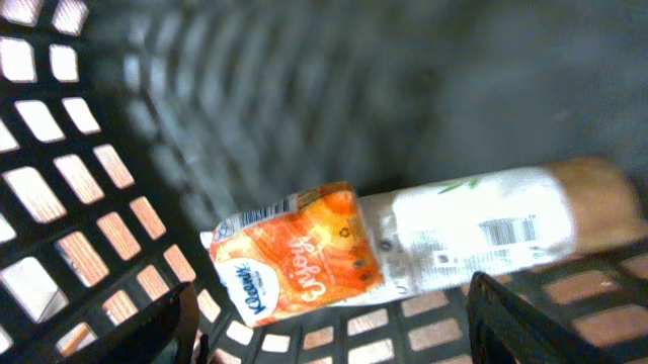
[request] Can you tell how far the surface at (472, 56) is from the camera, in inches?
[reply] ~6.9 inches.
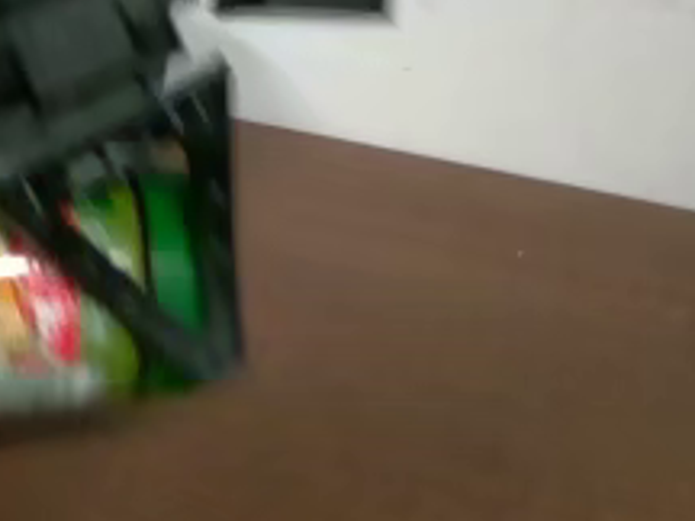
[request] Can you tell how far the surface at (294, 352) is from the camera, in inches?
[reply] ~17.2 inches.
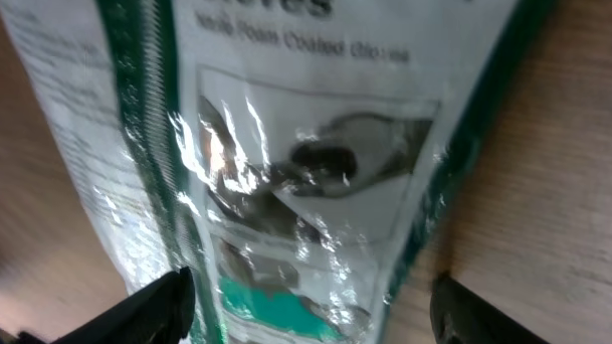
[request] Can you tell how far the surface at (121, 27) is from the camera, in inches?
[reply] ~2.9 inches.
